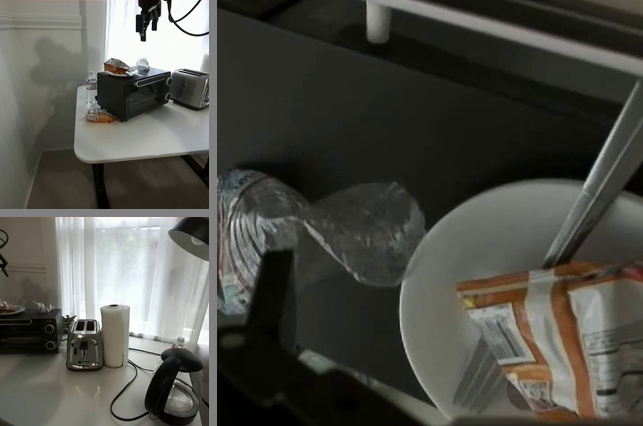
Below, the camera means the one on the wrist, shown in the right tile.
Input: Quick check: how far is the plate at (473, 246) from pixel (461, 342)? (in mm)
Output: Around 66 millimeters.
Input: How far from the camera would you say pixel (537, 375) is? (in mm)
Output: Around 332 millimeters.
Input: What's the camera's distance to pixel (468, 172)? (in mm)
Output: Around 352 millimeters.
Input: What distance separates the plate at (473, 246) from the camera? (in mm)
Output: Around 353 millimeters.
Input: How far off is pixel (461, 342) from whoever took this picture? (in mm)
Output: Around 386 millimeters.
